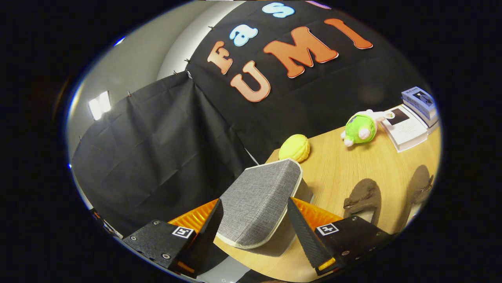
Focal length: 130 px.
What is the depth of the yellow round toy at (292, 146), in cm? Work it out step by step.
Real size ≈ 13.2 cm
Endpoints: (281, 145), (310, 149)
Size in pixels = √((310 − 281)² + (149 − 145)²) = 29 px
Distance from the camera = focal length × real size / size in pixels = 130 × 13.2 / 29 = 59.2 cm
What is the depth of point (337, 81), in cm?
48.6
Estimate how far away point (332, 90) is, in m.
0.535
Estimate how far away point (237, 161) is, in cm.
100.3
